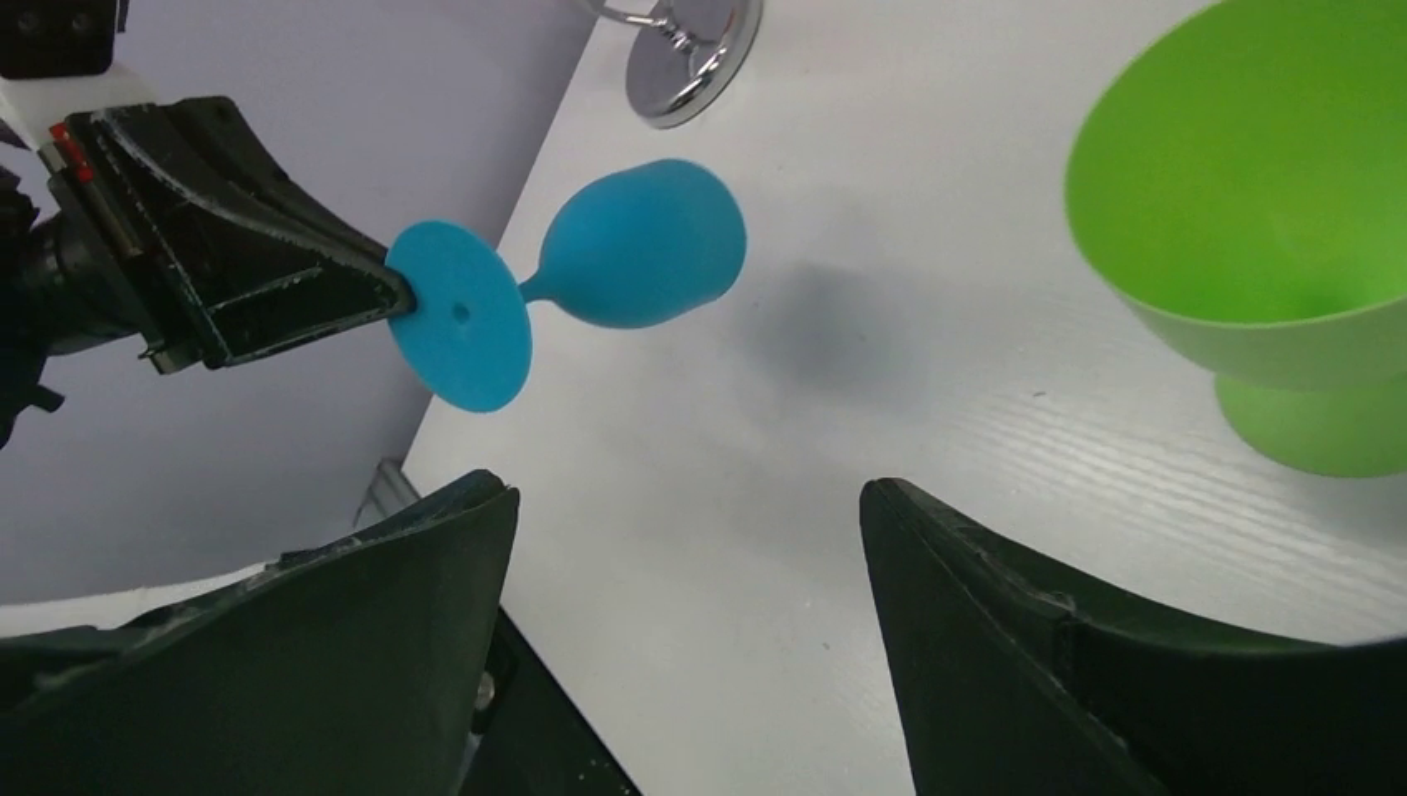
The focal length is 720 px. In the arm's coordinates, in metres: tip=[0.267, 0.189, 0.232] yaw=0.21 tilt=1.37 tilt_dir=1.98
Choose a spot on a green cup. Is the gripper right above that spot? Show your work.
Green cup: pixel (1238, 173)
Going straight down, the gripper lands at: (1069, 595)
Gap right in the picture ≈ 0.102 m
Gap up in the picture ≈ 0.088 m
Picture right, in the arm's axes = (cos(yaw), sin(yaw)) = (cos(0.21), sin(0.21)) = (0.978, 0.208)
Picture up, in the arm's axes = (-sin(yaw), cos(yaw)) = (-0.208, 0.978)
Move = gap right * picture right + gap up * picture up = 0.102 * (0.978, 0.208) + 0.088 * (-0.208, 0.978) = (0.081, 0.107) m
Goal = tip + move = (0.267, 0.189) + (0.081, 0.107) = (0.348, 0.296) m
Length of the move = sqrt(0.081^2 + 0.107^2) = 0.134 m
Lined up (within 0.02 m)? 0.134 >= 0.02, so no
